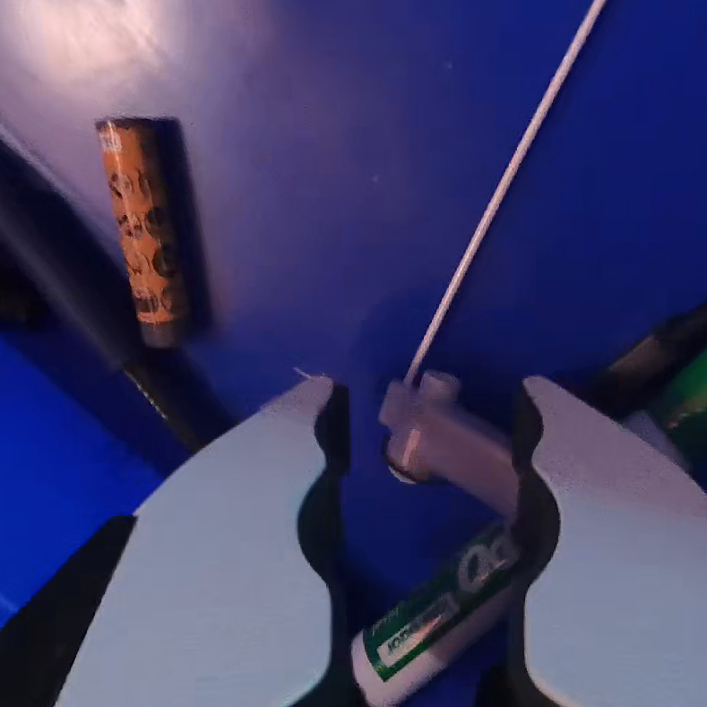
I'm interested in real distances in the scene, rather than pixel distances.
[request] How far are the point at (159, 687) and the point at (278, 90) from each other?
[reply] roughly 11.2 centimeters
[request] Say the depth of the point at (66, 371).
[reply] roughly 17.4 centimeters
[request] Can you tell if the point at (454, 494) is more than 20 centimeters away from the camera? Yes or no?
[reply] no
